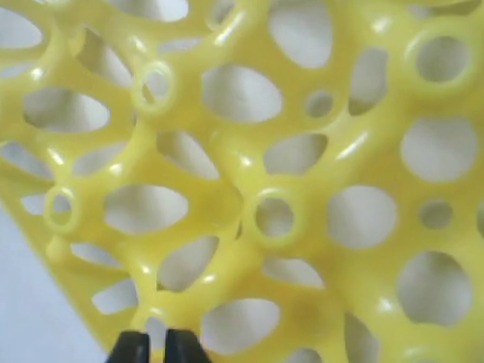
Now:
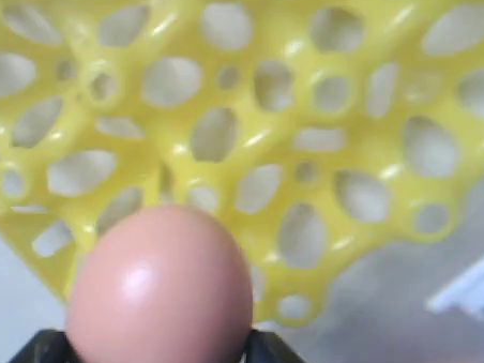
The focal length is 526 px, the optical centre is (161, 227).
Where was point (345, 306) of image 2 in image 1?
out of view
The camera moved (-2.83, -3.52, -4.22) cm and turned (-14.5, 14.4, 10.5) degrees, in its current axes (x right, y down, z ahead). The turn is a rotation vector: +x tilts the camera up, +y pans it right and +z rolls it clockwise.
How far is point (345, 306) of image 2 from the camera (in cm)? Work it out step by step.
In image 1: out of view, so can't triangulate
Estimated depth ≈ 21.8 cm
